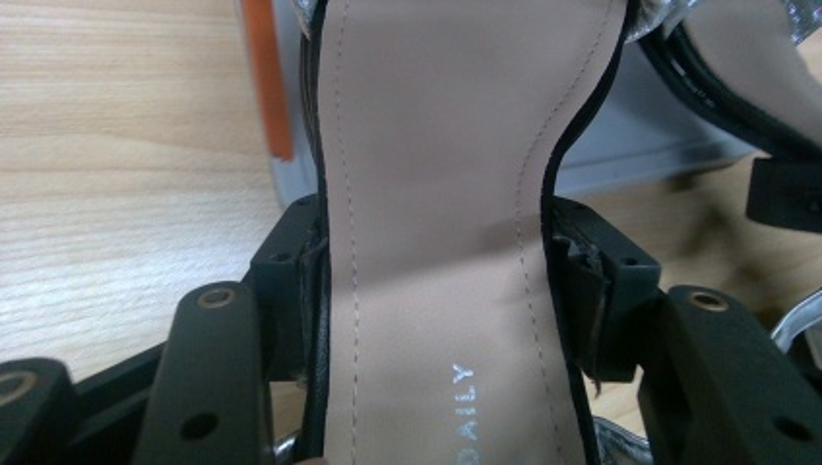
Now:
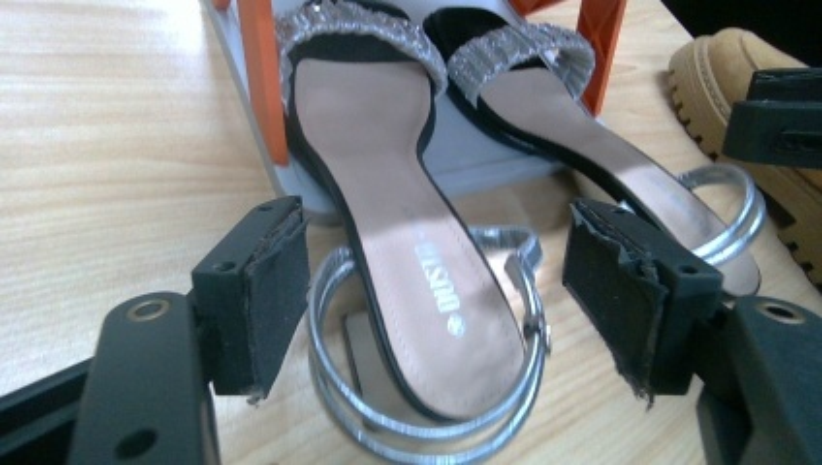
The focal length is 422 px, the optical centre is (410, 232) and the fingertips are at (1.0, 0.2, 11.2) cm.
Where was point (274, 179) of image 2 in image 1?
[273, 175]
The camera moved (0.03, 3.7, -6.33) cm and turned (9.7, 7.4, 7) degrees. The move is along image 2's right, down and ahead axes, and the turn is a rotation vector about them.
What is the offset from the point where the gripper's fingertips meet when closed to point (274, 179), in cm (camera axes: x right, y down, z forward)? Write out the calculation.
In image 1: (273, 175)
Lens distortion: small
Without the rotation = (273, 175) rotated by (-9.7, -7.4, -7) degrees = (209, 267)
Shift in y = 267 - 179 = 88 px
Pixels from centre = 267 - 232 = 35 px
Depth = (focal length * move down - pixels from centre * move ahead) / shift = (422 * 3.7 - 35 * (-6.33)) / 88 = (1561.4 - (-221.55)) / 88 = 1782.95 / 88 = 20.3 cm
Right of the camera = (x - centre x) * depth / focal length = (274 - 410) * 20.3 / 422 = -6.5 cm
Down from the camera = (y - centre y) * depth / focal length = (179 - 232) * 20.3 / 422 = -2.5 cm
From the fingertips = (right, down, depth) - fingertips = (-6.5, -2.5, 20.3) - (1.0, 0.2, 11.2) = (-7.5, -2.7, 9.1) cm
Between the fingers? no
